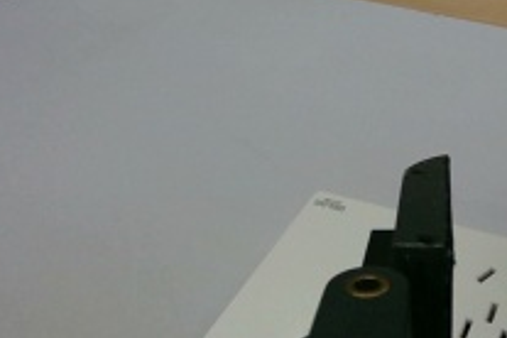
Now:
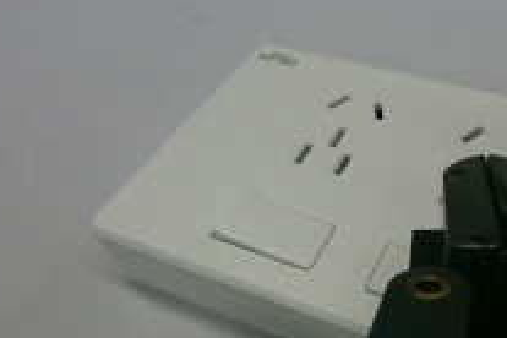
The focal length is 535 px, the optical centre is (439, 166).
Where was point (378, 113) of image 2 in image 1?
hidden
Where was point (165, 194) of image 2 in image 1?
[247, 331]
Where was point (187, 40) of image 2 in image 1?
[252, 174]
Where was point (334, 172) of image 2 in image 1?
hidden
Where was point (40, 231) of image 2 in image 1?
out of view
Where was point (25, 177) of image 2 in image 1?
[130, 304]
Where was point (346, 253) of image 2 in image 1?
out of view
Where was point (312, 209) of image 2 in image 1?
out of view
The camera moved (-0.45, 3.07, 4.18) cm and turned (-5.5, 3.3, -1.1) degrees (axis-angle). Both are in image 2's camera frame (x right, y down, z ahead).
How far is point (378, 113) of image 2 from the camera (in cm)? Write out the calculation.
Match in image 1: hidden, so can't triangulate
Depth ≈ 16.6 cm
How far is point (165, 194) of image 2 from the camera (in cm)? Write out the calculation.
Match in image 1: (247, 331)
Lens distortion: small
Without the rotation = (247, 331) rotated by (5.5, -3.3, 1.1) degrees = (214, 275)
Shift in y = 275 - 194 = 81 px
Pixels from centre = 275 - 166 = 109 px
Depth = (focal length * move down - pixels from centre * move ahead) / shift = (535 * 3.07 - 109 * 4.18) / 81 = (1642.45 - 455.62) / 81 = 1186.83 / 81 = 14.7 cm
